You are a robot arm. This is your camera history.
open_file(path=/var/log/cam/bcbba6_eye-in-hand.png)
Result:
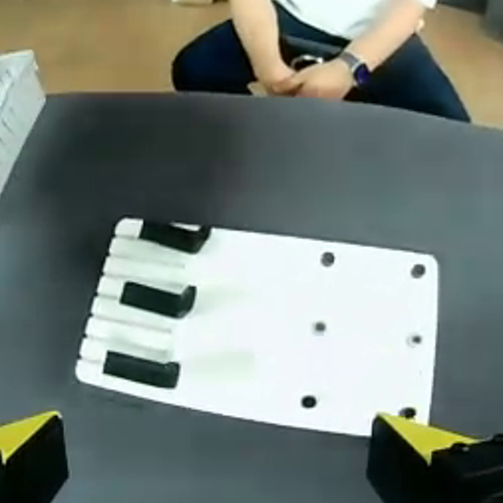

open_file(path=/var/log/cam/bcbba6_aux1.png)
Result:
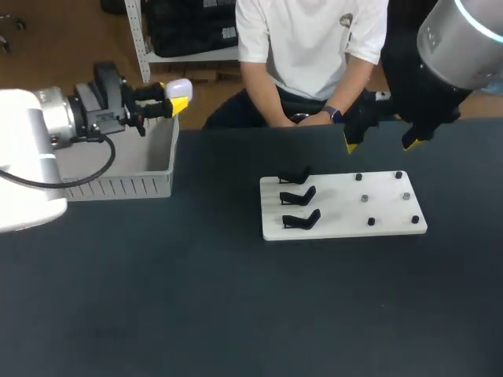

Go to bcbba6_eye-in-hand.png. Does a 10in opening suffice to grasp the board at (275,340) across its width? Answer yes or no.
yes
